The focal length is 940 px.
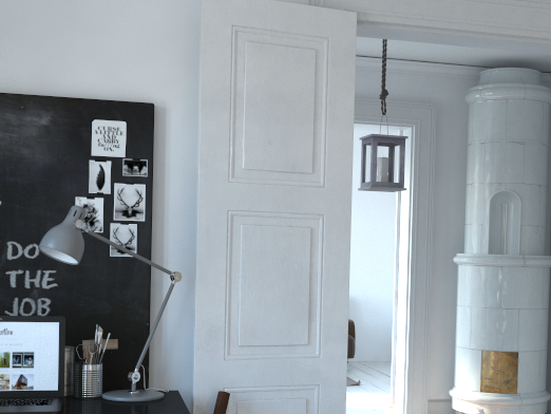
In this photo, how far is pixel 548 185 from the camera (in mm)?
7496

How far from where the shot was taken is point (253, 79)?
3861 millimetres

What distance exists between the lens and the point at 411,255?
7.21 m

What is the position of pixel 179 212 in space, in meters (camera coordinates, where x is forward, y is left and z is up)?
(3.93, 0.39, -0.03)

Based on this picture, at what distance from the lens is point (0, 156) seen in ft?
12.3

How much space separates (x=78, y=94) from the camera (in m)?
3.88

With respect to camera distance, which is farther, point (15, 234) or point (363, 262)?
point (363, 262)

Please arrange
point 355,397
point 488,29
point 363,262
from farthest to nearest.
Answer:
point 363,262
point 355,397
point 488,29

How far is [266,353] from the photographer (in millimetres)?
3848

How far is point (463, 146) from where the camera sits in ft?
24.2

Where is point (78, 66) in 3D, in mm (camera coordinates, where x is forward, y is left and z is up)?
(3884, 778, 556)

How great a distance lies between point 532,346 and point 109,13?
4233mm

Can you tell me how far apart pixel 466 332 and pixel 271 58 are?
3688 millimetres

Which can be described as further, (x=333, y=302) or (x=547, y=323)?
(x=547, y=323)

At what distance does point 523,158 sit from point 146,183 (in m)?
3.81

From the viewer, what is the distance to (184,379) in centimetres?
391

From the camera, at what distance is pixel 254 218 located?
3853 millimetres

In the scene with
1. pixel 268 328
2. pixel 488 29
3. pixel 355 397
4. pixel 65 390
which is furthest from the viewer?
pixel 355 397

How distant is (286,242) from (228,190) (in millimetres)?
323

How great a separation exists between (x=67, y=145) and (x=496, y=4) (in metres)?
1.95

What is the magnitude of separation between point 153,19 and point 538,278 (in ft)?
13.0

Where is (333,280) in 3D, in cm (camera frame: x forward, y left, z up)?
(395, -24, -31)

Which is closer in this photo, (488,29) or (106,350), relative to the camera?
(106,350)
